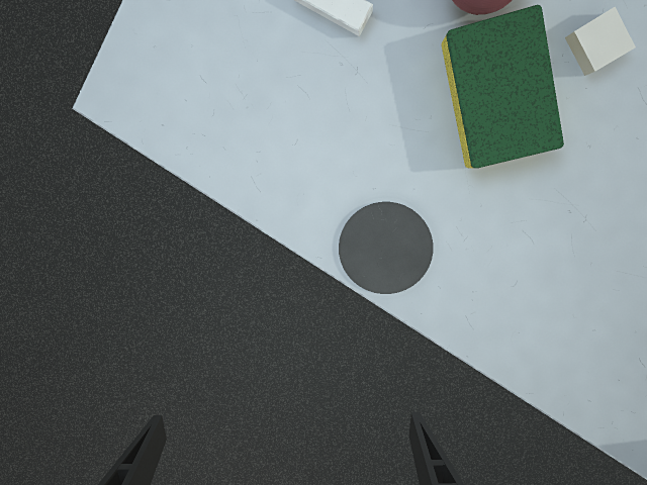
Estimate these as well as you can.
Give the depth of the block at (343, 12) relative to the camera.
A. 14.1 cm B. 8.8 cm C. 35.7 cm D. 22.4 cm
C
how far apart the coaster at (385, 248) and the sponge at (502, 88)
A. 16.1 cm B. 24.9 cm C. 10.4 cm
A
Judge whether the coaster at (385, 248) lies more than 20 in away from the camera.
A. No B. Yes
A
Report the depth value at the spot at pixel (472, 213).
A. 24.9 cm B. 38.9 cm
B
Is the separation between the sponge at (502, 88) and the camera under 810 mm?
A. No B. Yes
B
